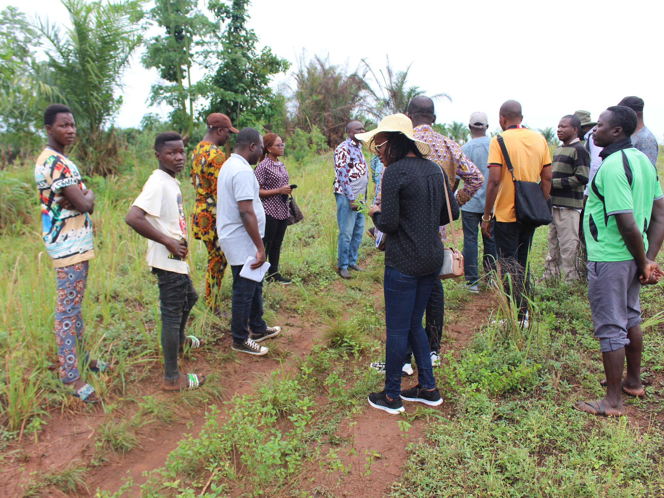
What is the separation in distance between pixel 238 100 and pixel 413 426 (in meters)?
11.5

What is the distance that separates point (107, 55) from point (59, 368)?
8482mm

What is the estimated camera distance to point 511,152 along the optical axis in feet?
13.0

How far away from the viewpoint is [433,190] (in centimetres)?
271

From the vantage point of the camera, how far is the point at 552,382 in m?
3.06

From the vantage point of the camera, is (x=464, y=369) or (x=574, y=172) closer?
(x=464, y=369)

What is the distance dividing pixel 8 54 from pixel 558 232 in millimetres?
9876

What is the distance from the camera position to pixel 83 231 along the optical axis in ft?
10.1

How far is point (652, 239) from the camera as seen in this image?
2.87 meters

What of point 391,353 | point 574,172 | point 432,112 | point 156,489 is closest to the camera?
point 156,489

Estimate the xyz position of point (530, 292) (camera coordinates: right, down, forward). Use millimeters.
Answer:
(1904, 414, 4114)

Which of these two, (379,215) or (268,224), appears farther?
(268,224)

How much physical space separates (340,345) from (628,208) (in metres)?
2.45

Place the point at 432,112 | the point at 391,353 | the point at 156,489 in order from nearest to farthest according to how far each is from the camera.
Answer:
the point at 156,489 → the point at 391,353 → the point at 432,112

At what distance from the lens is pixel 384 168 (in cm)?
277

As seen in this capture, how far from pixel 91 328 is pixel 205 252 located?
2228 millimetres

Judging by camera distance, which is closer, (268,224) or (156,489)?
(156,489)

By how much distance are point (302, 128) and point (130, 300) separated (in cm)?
1386

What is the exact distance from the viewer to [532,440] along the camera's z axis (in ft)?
8.27

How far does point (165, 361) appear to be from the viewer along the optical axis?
3266 mm

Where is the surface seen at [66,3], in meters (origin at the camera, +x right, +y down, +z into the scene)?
(-5.58, -5.16, 8.73)

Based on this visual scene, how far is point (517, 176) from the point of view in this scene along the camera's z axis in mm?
3922

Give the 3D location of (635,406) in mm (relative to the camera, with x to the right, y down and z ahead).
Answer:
(2023, 1049, 2880)
